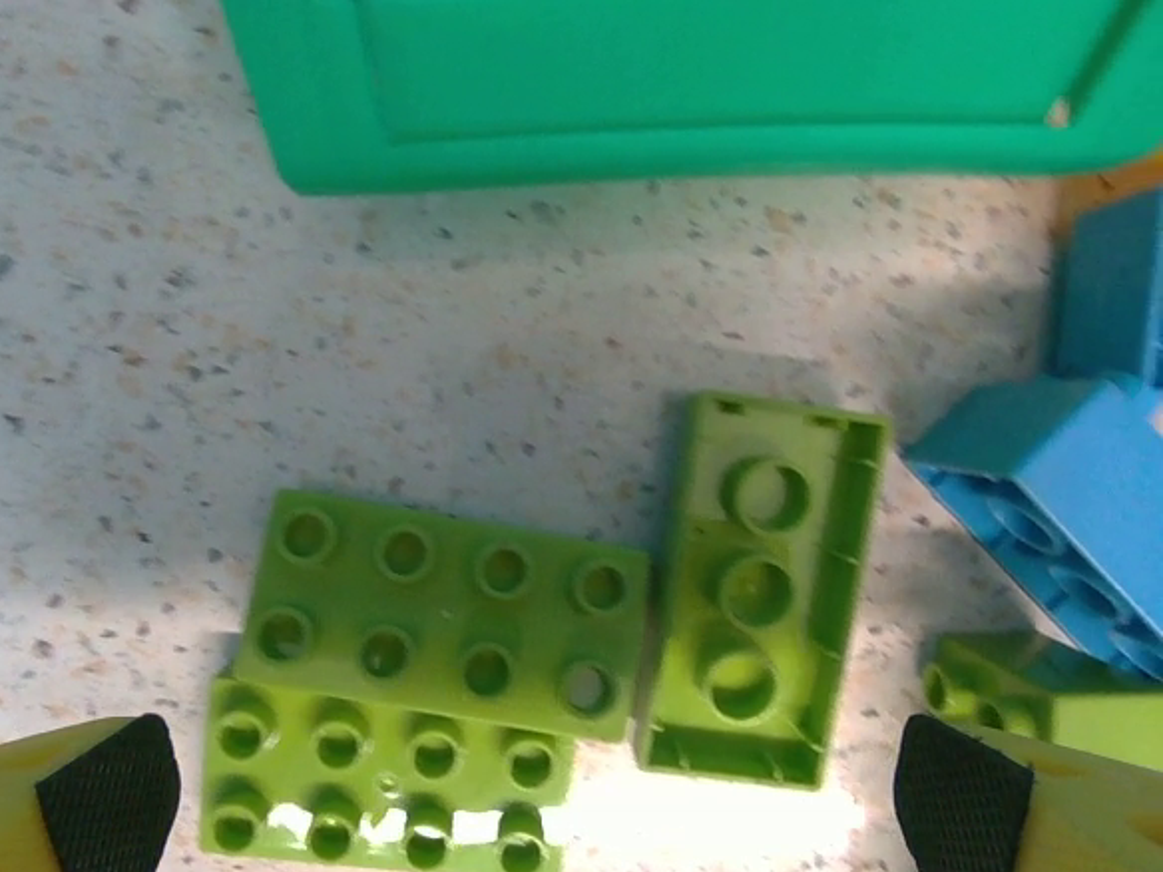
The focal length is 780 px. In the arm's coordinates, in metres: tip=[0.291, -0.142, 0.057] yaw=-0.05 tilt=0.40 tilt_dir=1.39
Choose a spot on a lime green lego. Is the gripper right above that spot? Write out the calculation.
Lime green lego: pixel (775, 486)
Where the gripper would land: (527, 680)
Error right in the image: about 0.043 m
Error up in the image: about 0.030 m
Image right, in the arm's axes = (cos(yaw), sin(yaw)) = (cos(-0.05), sin(-0.05)) = (0.999, -0.050)
Image up, in the arm's axes = (-sin(yaw), cos(yaw)) = (0.050, 0.999)
Move = error right * image right + error up * image up = 0.043 * (0.999, -0.050) + 0.030 * (0.050, 0.999) = (0.044, 0.028) m
Target = tip + move = (0.291, -0.142) + (0.044, 0.028) = (0.335, -0.114) m
Distance to move = sqrt(0.044^2 + 0.028^2) = 0.052 m
Lined up (within 0.02 m)? 0.052 >= 0.02, so no
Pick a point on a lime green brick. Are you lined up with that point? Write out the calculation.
Lime green brick: pixel (315, 777)
Where the gripper would land: (527, 680)
Error right in the image: about -0.035 m
Error up in the image: about -0.019 m
Image right, in the arm's axes = (cos(yaw), sin(yaw)) = (cos(-0.05), sin(-0.05)) = (0.999, -0.050)
Image up, in the arm's axes = (-sin(yaw), cos(yaw)) = (0.050, 0.999)
Move = error right * image right + error up * image up = -0.035 * (0.999, -0.050) + (-0.019) * (0.050, 0.999) = (-0.036, -0.017) m
Target = tip + move = (0.291, -0.142) + (-0.036, -0.017) = (0.255, -0.159) m
Distance to move = sqrt((-0.036)^2 + (-0.017)^2) = 0.040 m
Lined up (within 0.02 m)? 0.040 >= 0.02, so no
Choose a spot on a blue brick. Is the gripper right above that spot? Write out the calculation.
Blue brick: pixel (1046, 466)
Where the gripper would land: (527, 680)
Error right in the image: about 0.072 m
Error up in the image: about 0.035 m
Image right, in the arm's axes = (cos(yaw), sin(yaw)) = (cos(-0.05), sin(-0.05)) = (0.999, -0.050)
Image up, in the arm's axes = (-sin(yaw), cos(yaw)) = (0.050, 0.999)
Move = error right * image right + error up * image up = 0.072 * (0.999, -0.050) + 0.035 * (0.050, 0.999) = (0.074, 0.031) m
Target = tip + move = (0.291, -0.142) + (0.074, 0.031) = (0.365, -0.111) m
Distance to move = sqrt(0.074^2 + 0.031^2) = 0.080 m
Lined up (within 0.02 m)? 0.080 >= 0.02, so no
